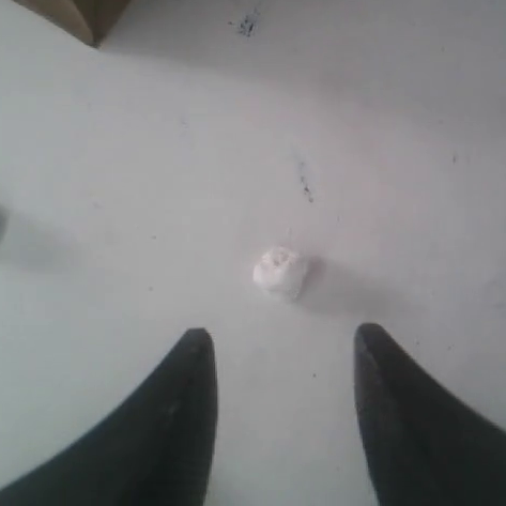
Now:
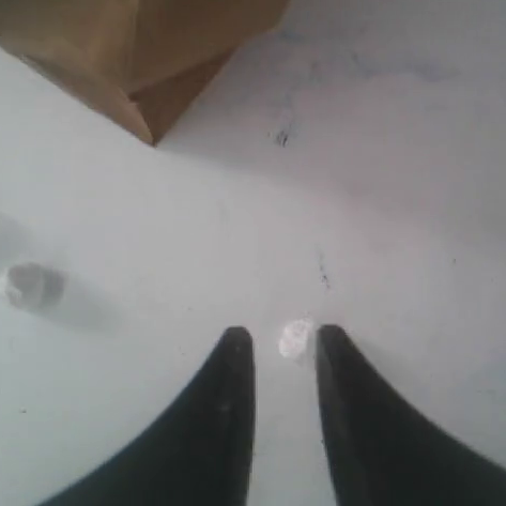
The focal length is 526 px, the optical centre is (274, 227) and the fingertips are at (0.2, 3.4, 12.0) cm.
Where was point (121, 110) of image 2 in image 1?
[58, 4]
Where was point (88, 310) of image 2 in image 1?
[35, 247]
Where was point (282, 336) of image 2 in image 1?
[259, 263]
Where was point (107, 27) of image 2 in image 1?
out of view
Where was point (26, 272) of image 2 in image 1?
out of view
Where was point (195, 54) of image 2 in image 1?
out of view
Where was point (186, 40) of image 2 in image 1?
out of view
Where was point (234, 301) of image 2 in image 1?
[203, 227]
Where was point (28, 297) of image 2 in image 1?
out of view
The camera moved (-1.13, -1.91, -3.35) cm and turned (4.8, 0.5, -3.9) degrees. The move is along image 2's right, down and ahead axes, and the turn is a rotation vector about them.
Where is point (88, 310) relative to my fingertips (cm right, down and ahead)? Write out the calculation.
Same point in image 1: (35, 247)
Lens distortion: small
Corrected for the turn = (35, 247) rotated by (-4.8, -0.5, 3.9) degrees = (26, 275)
Shift in x = 26 - 88 = -62 px
Pixels from centre = 26 - 274 = -248 px
Depth = (focal length * move right - pixels from centre * move ahead) / shift = (526 * (-1.13) - (-248) * (-3.35)) / (-62) = (-594.38 - 830.8) / (-62) = -1425.18 / (-62) = 23.0 cm
Right of the camera = (x - centre x) * depth / focal length = (88 - 274) * 23.0 / 526 = -8.1 cm
Down from the camera = (y - centre y) * depth / focal length = (310 - 227) * 23.0 / 526 = 3.6 cm
From the fingertips = (right, down, depth) - fingertips = (-8.1, 3.6, 23.0) - (0.2, 3.4, 12.0) = (-8.3, 0.2, 11.0) cm
Would closing now pinch that exact spot? no
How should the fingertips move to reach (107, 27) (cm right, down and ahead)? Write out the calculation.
Same point in image 1: out of view, so can't triangulate
Estimated depth ≈ 16.4 cm
Right of the camera = (x - centre x) * depth / focal length = (107 - 274) * 16.4 / 526 = -5.2 cm
Down from the camera = (y - centre y) * depth / focal length = (27 - 227) * 16.4 / 526 = -6.2 cm
From the fingertips = (right, down, depth) - fingertips = (-5.2, -6.2, 16.4) - (0.2, 3.4, 12.0) = (-5.4, -9.6, 4.4) cm
Would closing now pinch that exact spot? no
